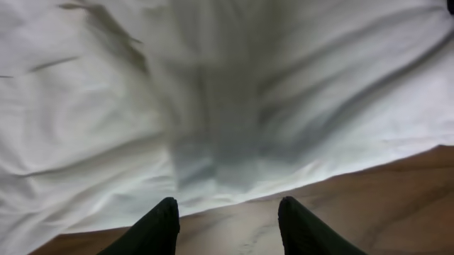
According to the wrist camera, the cloth seen at (350, 74) sits relative to the claw's center line at 0.03 meters up.
Along the tool axis, the cloth seen at (350, 74) sits beyond the tool tip by 0.10 meters.
The off-center distance of the cloth seen at (350, 74) from the gripper centerline is 0.09 meters right.
